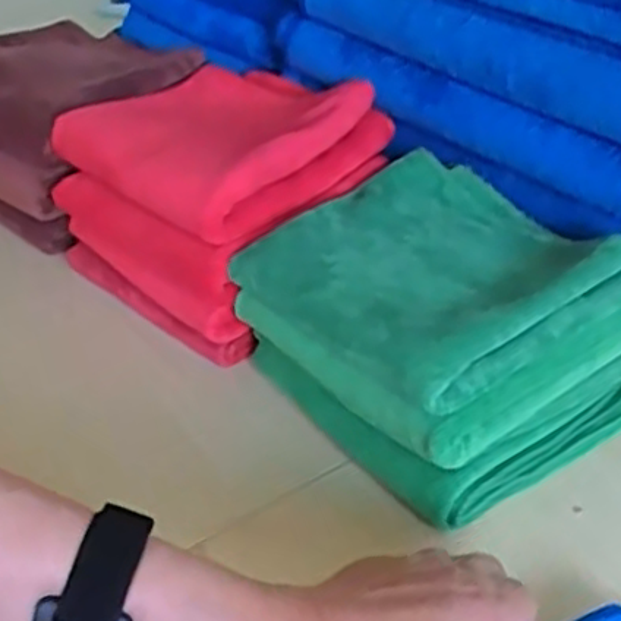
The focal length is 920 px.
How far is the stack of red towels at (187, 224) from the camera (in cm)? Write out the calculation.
Edges: (52, 136), (392, 136)
Physical span ≈ 22.6 cm
Span in pixels = 392 - 52 = 340 px
Distance from the camera = focal length * physical span / span in pixels = 920 * 22.6 / 340 = 61.2 cm
